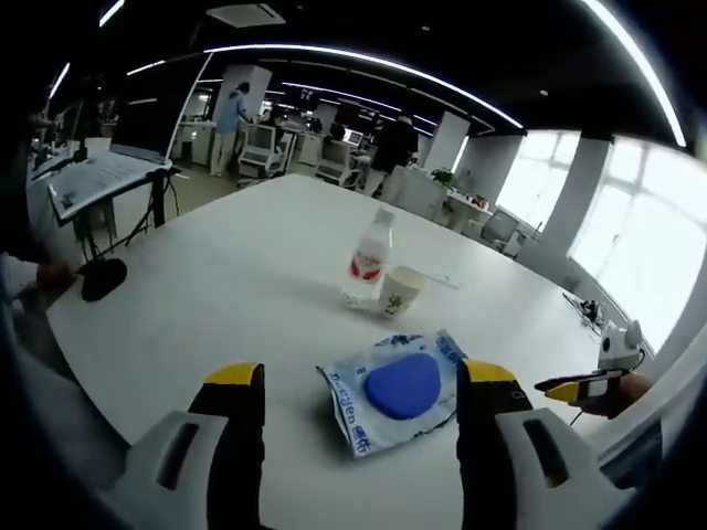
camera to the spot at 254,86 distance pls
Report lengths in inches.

158.6 in

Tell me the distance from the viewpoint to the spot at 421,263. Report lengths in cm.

65.5 cm

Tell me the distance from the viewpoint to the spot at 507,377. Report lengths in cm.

7.7 cm

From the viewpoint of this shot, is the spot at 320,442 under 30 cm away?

Yes

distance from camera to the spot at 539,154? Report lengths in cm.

277.1 cm

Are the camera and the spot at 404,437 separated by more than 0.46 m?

No

